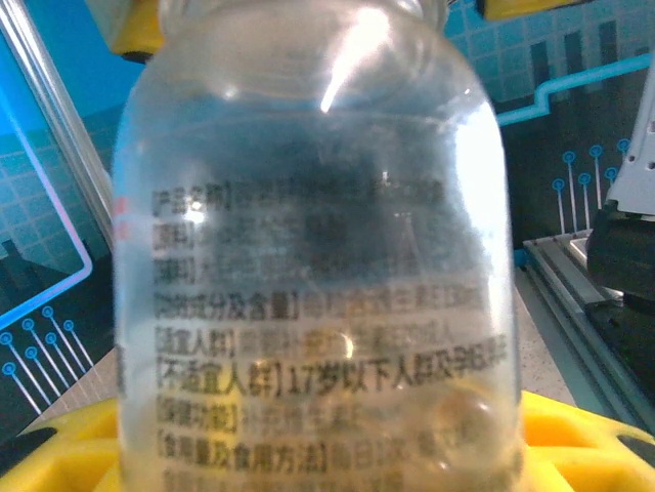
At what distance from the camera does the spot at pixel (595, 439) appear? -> 57 millimeters
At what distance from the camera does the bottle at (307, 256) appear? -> 48 millimeters
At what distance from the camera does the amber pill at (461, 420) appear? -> 48 millimeters
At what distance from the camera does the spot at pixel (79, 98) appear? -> 708 millimeters
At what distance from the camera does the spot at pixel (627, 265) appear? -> 309 millimeters
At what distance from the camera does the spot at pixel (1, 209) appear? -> 601 millimeters
